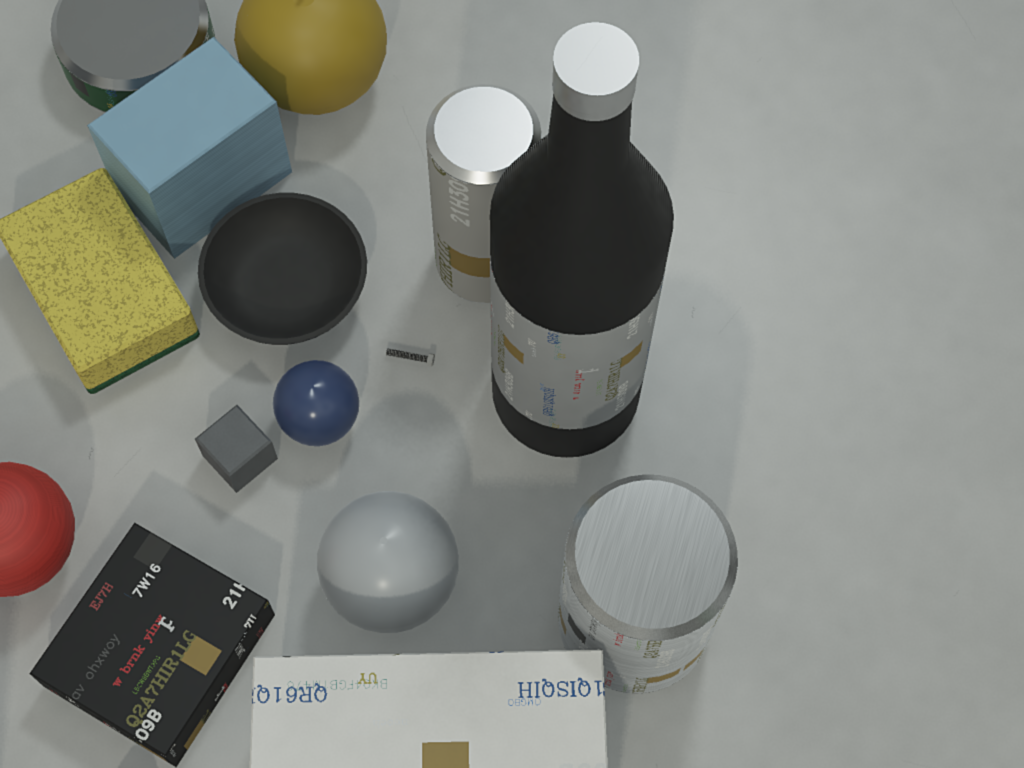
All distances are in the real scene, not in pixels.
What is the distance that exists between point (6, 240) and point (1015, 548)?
53.0 centimetres

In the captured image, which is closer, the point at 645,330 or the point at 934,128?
the point at 645,330

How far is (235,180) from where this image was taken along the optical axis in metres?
0.886

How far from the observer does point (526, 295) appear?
70.5cm

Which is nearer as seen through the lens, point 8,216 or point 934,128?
point 8,216

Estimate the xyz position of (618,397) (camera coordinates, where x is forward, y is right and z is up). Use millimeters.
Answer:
(806, 50, -6)

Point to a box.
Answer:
(154, 644)

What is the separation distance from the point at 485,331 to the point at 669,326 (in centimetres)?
9.6

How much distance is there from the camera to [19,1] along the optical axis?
965 millimetres

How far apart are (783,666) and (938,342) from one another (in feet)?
0.635

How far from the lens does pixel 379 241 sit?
90.8 cm

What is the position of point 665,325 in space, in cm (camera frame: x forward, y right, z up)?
(89.0, 8.0, 3.0)

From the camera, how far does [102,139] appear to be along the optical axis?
847 millimetres

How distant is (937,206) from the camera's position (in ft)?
3.011

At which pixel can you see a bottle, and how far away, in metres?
(578, 258), 0.675 metres

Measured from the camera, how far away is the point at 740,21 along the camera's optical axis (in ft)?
3.159

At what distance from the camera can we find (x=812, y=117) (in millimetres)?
939

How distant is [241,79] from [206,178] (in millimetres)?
53

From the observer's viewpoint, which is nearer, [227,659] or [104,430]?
[227,659]
